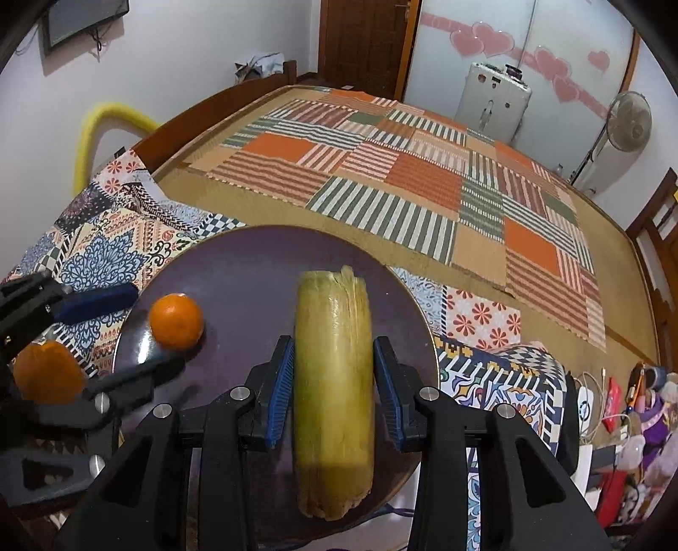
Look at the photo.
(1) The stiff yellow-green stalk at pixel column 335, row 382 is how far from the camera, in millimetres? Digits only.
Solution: 99
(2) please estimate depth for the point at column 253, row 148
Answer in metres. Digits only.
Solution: 0.615
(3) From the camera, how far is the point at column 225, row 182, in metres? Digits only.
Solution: 0.533
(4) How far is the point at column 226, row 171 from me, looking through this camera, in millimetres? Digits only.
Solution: 556
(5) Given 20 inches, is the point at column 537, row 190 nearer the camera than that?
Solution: No.
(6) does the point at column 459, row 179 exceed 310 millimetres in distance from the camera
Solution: Yes.
